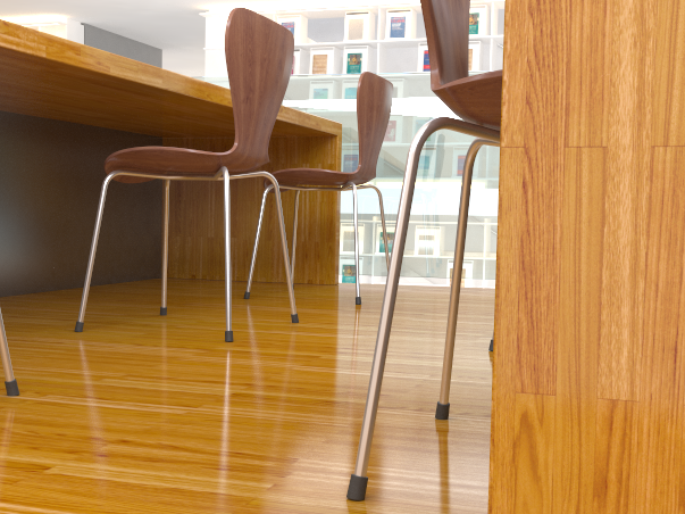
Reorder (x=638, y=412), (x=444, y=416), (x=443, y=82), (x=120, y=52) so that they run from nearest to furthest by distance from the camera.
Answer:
(x=638, y=412), (x=443, y=82), (x=444, y=416), (x=120, y=52)

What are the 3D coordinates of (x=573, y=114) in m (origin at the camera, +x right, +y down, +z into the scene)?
(0.14, -0.08, 0.61)

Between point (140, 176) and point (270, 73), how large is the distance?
1.33 feet

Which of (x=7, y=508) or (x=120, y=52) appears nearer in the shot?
(x=7, y=508)

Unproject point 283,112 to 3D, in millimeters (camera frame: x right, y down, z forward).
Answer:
(-188, -457, 3194)

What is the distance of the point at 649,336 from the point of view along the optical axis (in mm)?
603

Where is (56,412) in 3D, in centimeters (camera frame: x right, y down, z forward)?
(-38, 21, 131)

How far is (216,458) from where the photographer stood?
1.09m

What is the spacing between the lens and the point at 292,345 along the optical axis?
2.05m

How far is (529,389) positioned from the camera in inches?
24.6

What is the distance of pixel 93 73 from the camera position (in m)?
2.13

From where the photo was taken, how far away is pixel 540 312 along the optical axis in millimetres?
622

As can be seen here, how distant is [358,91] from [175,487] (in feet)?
7.07

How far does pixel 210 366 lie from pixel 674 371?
1219 millimetres

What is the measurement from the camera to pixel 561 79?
2.01 feet

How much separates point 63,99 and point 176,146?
4.30 feet

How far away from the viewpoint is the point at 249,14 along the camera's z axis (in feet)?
6.97

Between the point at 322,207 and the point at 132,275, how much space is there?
2.49 ft

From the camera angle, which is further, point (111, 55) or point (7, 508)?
point (111, 55)

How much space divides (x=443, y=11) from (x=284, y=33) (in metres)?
1.26

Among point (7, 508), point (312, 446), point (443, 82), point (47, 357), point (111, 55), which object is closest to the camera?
point (7, 508)

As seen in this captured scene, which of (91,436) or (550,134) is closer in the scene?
(550,134)

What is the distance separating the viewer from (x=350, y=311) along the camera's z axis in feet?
9.19
